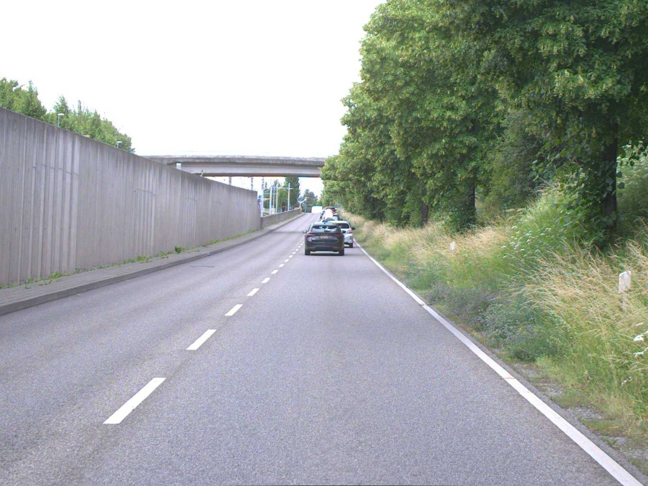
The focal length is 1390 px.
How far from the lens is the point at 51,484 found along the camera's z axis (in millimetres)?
8084

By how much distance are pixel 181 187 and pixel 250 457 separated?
1711 inches

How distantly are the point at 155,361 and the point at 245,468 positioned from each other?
6.58 meters

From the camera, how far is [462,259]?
30.1 meters

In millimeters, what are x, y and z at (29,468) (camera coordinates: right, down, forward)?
(-1822, 1387, 8621)

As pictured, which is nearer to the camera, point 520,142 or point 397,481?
point 397,481

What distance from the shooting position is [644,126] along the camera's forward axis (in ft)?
68.9

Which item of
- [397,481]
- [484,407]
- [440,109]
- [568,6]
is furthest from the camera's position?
[440,109]

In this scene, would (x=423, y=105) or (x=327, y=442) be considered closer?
(x=327, y=442)

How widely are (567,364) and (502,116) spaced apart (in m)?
24.8

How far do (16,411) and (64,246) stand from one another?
1968 cm

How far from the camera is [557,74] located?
62.9ft

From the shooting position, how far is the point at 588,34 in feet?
58.9

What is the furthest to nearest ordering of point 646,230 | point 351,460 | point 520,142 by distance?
point 520,142 > point 646,230 > point 351,460

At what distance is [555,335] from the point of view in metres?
15.8

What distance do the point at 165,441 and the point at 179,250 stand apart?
4302cm

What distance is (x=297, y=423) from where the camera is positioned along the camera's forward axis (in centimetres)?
1061

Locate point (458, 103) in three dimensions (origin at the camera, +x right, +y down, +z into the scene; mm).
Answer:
(3779, -3898, 38960)

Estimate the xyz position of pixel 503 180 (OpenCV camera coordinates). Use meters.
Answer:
(5.03, -1.75, 38.91)

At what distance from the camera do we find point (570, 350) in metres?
14.9

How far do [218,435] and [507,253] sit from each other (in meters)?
17.5

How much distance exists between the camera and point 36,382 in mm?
13017
